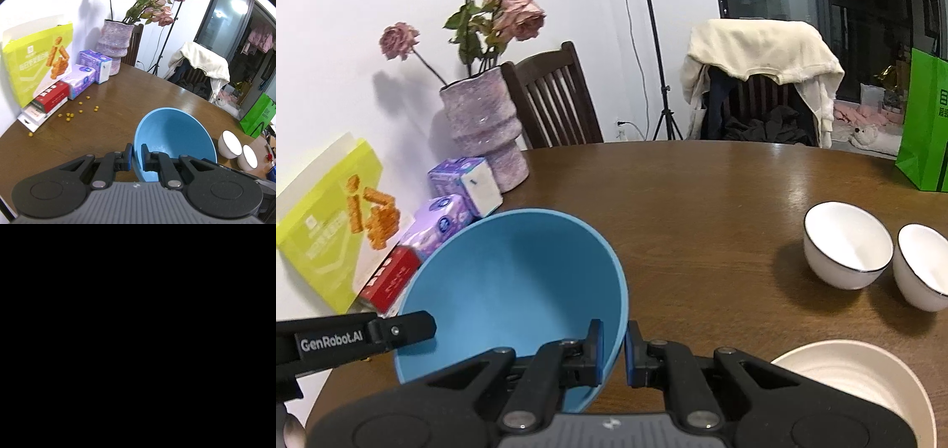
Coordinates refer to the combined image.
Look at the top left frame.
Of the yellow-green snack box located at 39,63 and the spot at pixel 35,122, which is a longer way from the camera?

The spot at pixel 35,122, I'd say.

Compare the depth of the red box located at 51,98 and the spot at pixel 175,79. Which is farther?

the spot at pixel 175,79

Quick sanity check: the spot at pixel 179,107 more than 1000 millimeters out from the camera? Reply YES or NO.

NO

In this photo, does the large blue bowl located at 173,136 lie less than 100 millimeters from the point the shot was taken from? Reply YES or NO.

NO

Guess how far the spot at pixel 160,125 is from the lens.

Roughly 219 millimeters from the viewpoint.

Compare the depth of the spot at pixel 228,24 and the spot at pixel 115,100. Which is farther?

Farther: the spot at pixel 228,24

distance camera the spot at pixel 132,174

It's about 274 millimeters away.

